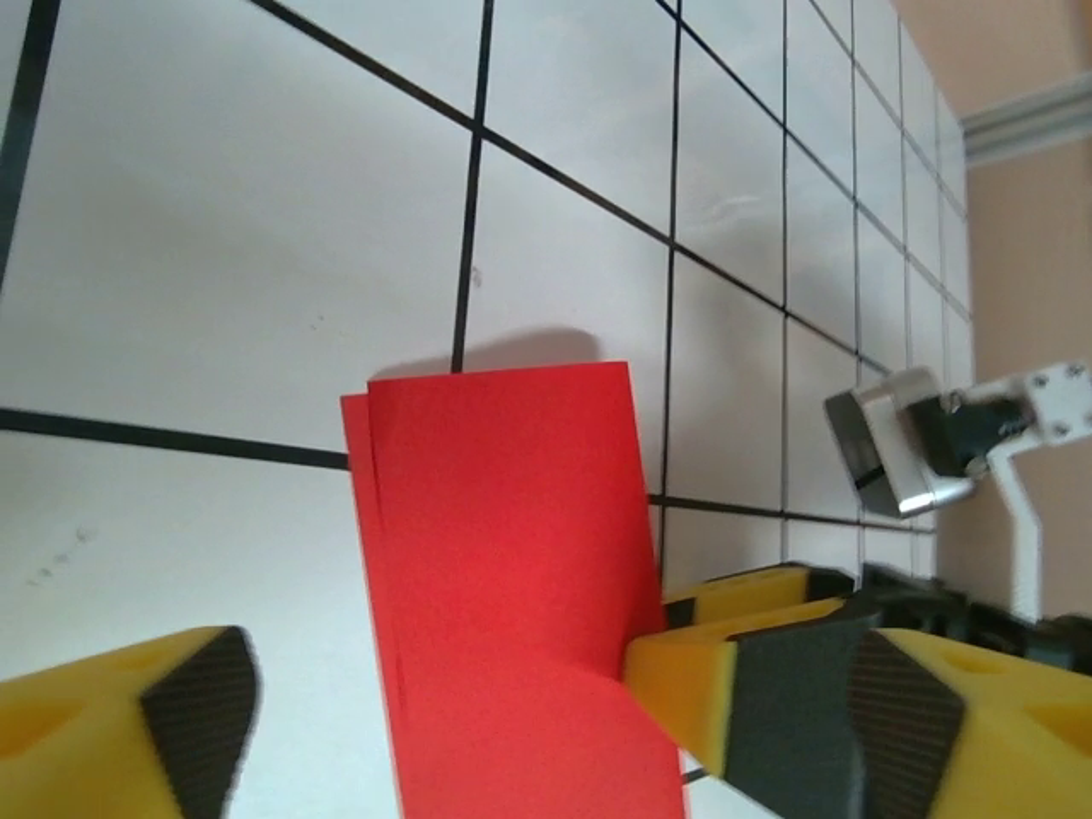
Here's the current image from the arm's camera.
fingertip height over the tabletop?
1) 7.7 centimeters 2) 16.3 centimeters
1)
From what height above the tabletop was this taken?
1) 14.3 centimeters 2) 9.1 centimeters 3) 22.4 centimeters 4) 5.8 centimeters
1)
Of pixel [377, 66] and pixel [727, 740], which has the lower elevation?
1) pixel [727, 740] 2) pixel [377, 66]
2)
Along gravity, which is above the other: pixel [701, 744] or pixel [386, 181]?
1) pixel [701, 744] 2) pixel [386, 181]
1)
